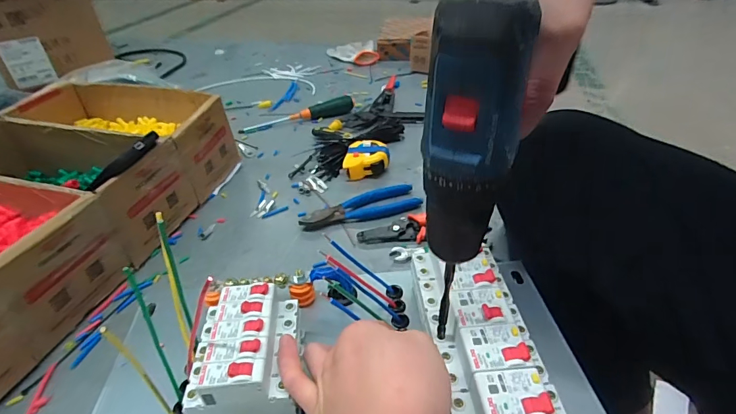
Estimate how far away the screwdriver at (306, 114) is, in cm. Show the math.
Edges: (239, 133), (353, 101)
Real size parallel to the image plane ~ 23.2 cm
Size in pixels = sqrt((353 - 239)**2 + (133 - 101)**2) = 118 px
Focal length ~ 410 px
Distance = focal length * real size / size in pixels = 410 * 23.2 / 118 = 80.6 cm
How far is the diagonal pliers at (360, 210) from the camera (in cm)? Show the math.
Edges: (299, 225), (418, 198)
Real size parallel to the image plane ~ 16.4 cm
Size in pixels = sqrt((418 - 299)**2 + (225 - 198)**2) = 122 px
Distance = focal length * real size / size in pixels = 410 * 16.4 / 122 = 55.1 cm
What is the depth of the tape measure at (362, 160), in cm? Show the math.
Edges: (343, 160), (389, 160)
Real size parallel to the image plane ~ 7.3 cm
Size in pixels = 389 - 343 = 46 px
Distance = focal length * real size / size in pixels = 410 * 7.3 / 46 = 65.1 cm
